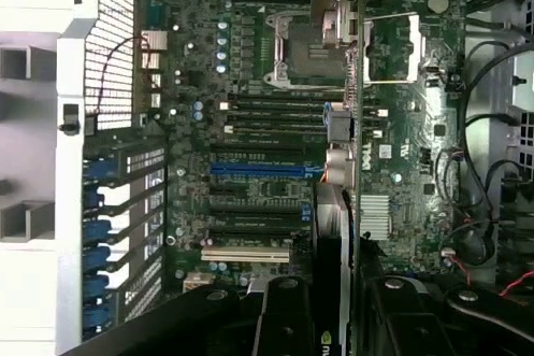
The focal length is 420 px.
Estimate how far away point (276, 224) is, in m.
0.41
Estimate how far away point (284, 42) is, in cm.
40.5
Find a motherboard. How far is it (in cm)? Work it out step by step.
Pixel: (248, 81)
Endpoints: (161, 123), (455, 116)
Size in the image = √((455 − 161)² + (123 − 116)²) = 294 px
Physical size ≈ 28.5 cm
Depth = focal length × physical size / size in the image = 420 × 28.5 / 294 = 40.7 cm
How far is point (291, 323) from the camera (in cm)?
8.6
